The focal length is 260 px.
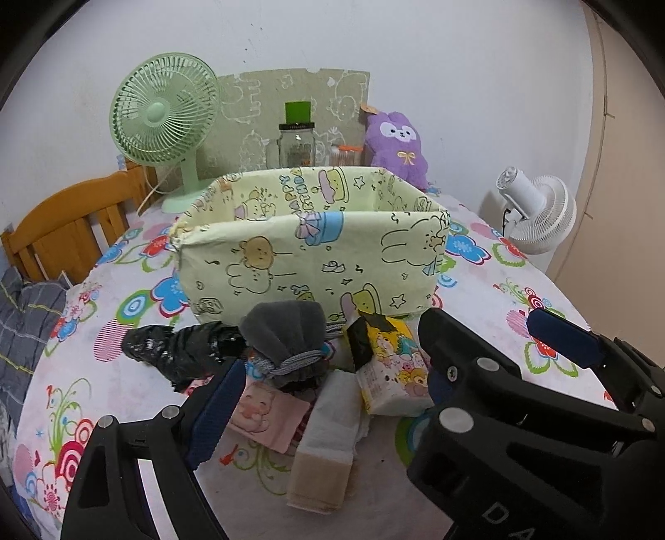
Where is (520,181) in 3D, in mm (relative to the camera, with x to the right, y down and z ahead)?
(522, -306, 531)

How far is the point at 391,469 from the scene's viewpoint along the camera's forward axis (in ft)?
0.410

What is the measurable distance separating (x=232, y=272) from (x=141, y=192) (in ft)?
1.932

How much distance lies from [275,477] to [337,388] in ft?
0.232

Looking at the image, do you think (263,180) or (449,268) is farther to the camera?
(449,268)

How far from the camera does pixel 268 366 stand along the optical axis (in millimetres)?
145

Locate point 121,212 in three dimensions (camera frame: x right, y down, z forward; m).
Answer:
(-0.604, -0.222, 0.509)

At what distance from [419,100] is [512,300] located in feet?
1.909

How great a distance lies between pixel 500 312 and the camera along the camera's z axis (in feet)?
0.752

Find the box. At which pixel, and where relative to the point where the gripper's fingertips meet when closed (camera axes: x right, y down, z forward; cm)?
[312, 249], offset (-1.4, -6.0, 2.7)

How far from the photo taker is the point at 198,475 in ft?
0.369

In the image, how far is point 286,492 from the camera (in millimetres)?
113

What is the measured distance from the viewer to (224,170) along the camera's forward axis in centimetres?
55.6

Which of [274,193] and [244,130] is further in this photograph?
[244,130]

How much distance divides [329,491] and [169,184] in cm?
71.5

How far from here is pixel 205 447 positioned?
0.067 m

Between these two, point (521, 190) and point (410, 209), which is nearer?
point (410, 209)

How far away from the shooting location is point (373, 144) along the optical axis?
0.510 meters
